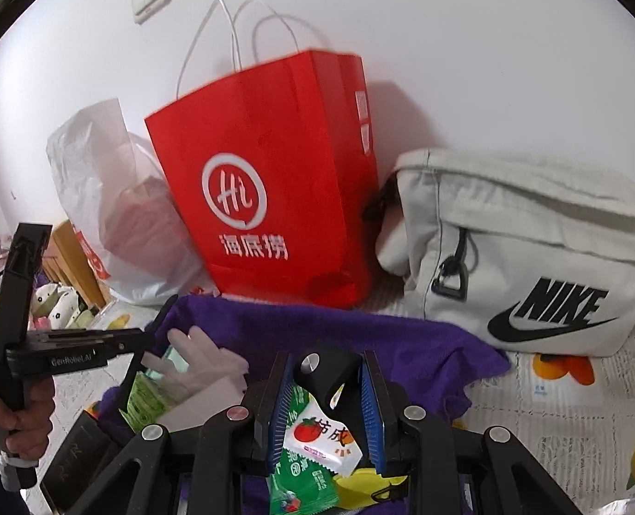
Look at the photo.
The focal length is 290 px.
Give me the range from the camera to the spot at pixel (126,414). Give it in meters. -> 0.203m.
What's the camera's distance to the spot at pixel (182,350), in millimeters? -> 242mm.
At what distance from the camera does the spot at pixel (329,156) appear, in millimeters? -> 225mm.
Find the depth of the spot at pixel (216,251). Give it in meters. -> 0.352m.
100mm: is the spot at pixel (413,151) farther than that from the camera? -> Yep.
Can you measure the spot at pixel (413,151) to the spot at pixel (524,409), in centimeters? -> 25.0cm.
